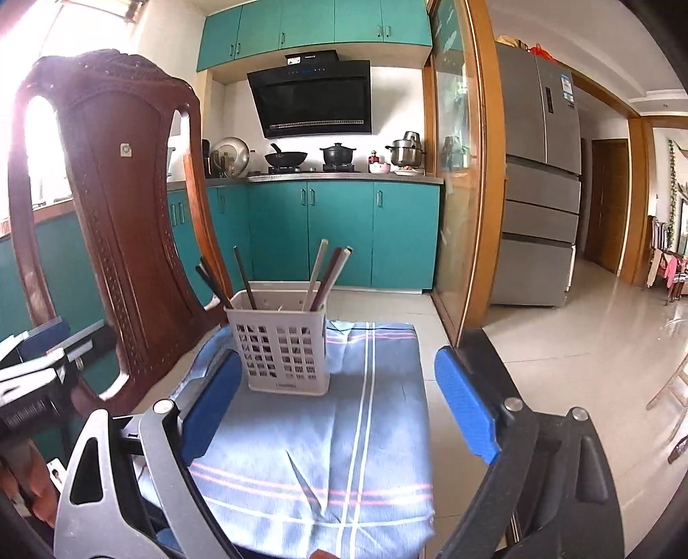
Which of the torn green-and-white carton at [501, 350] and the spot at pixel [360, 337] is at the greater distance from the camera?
Torn green-and-white carton not visible
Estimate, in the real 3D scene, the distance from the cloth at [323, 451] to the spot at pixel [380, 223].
1.56 m
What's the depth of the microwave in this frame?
No microwave visible
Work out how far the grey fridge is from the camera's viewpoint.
1.33 m
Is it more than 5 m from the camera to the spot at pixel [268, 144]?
No
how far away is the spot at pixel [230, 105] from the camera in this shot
1.96 m
